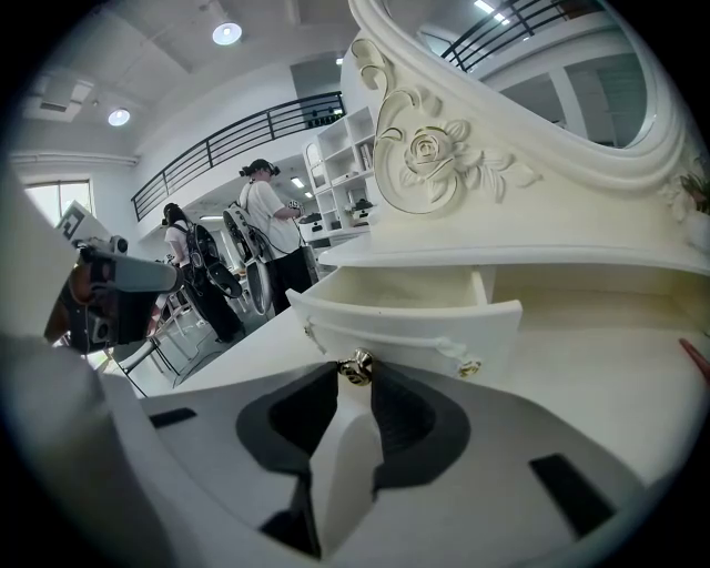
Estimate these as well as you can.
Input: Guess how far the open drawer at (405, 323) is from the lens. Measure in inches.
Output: 3.9 in.
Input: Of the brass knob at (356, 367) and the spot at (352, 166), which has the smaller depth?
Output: The brass knob at (356, 367).
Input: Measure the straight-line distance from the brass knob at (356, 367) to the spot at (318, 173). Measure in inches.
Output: 85.4 in.
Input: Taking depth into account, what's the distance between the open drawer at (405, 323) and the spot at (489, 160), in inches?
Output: 8.6 in.
